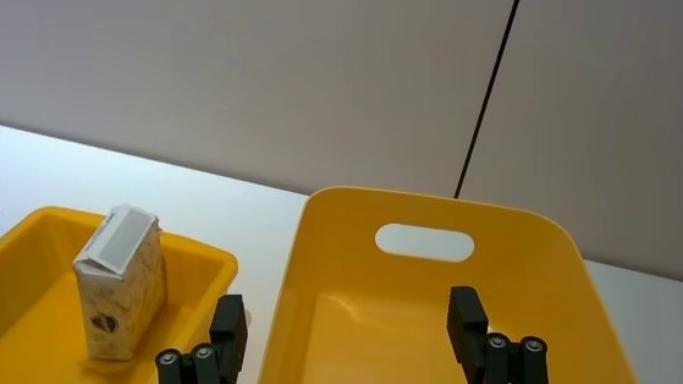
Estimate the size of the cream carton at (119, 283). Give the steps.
Real size ≈ 11.5 cm
Edges: (113, 208), (127, 360)
Size in the image = √((127 − 113)² + (360 − 208)²) = 153 px
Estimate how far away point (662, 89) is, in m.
0.378
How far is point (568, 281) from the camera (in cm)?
34.6
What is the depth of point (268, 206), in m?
0.533
